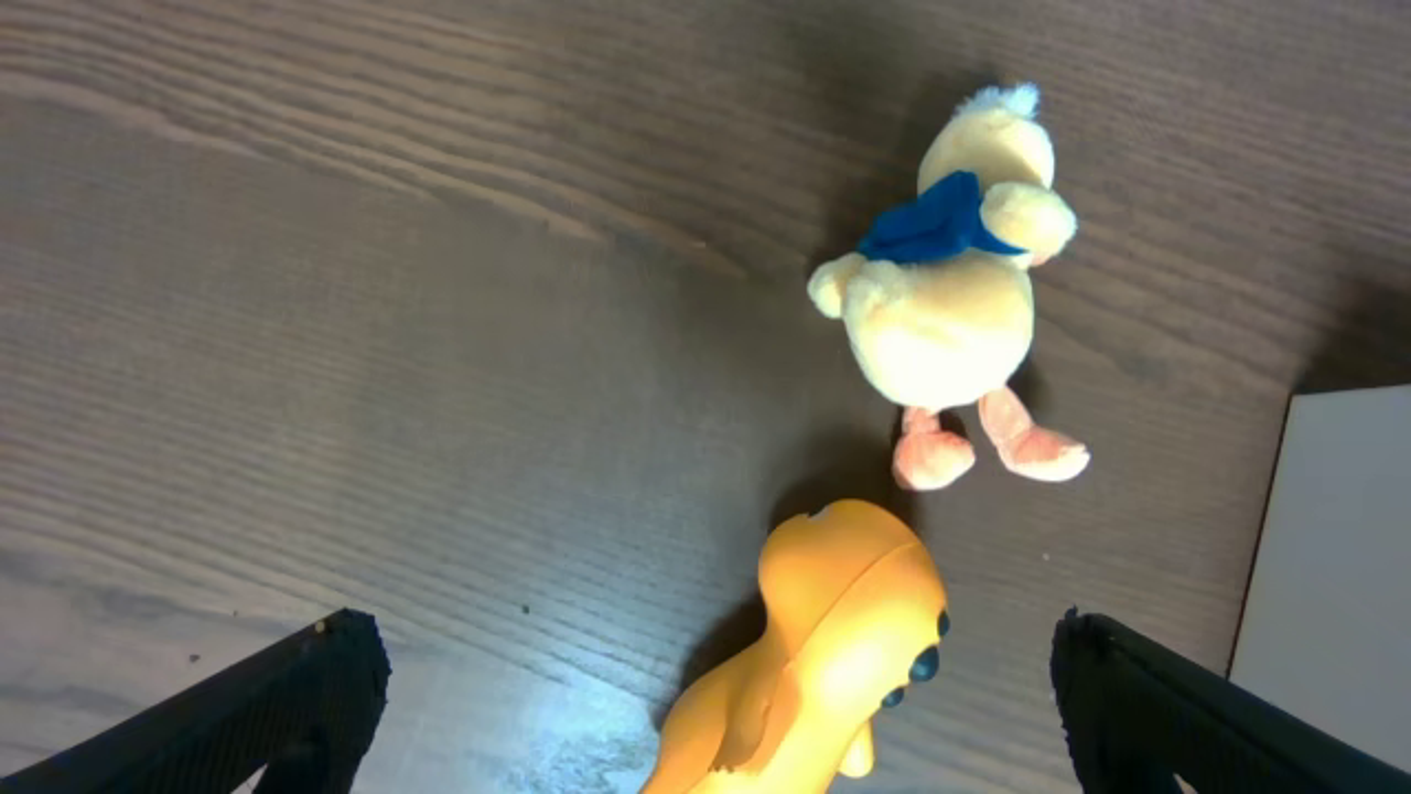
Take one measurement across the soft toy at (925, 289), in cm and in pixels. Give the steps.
Actual size ~ 8.0 cm
Edge pixels: (812, 297), (1030, 283)
Size in pixels = sqrt((1030 - 812)**2 + (297 - 283)**2) = 218 px
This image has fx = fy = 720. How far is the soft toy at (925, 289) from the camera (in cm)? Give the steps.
Depth = focal length * actual size / size in pixels = 720 * 8.0 / 218 = 26.4 cm
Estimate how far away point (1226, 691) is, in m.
0.067
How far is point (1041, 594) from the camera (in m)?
0.294
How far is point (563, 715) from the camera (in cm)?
28.9
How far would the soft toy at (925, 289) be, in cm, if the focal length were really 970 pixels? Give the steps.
Depth = focal length * actual size / size in pixels = 970 * 8.0 / 218 = 35.6 cm
